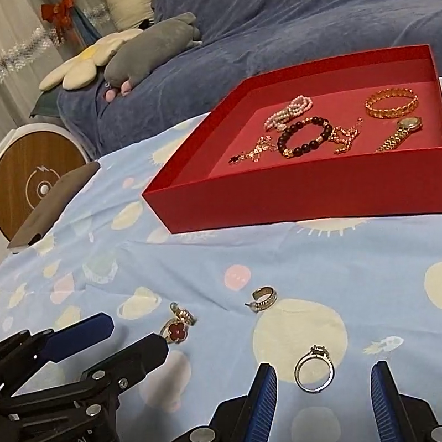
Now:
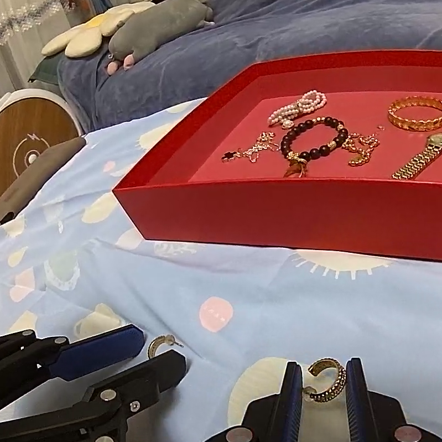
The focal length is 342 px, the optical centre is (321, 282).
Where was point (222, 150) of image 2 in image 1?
[228, 155]
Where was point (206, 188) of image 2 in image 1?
[222, 181]
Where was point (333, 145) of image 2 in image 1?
[321, 139]
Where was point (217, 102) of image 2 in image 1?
[217, 116]
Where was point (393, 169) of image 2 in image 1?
[371, 152]
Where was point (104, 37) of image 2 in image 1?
[98, 67]
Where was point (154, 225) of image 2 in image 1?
[179, 220]
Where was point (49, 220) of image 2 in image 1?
[79, 234]
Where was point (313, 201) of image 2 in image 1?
[304, 179]
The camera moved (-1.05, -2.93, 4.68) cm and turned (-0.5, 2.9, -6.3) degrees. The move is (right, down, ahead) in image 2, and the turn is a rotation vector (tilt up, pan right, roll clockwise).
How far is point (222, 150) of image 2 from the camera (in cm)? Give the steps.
In image 1: (228, 155)
Lens distortion: too large to triangulate
Estimated depth ~ 29.5 cm
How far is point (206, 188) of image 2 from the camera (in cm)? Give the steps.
In image 1: (222, 181)
Lens distortion: too large to triangulate
Estimated depth ~ 17.2 cm
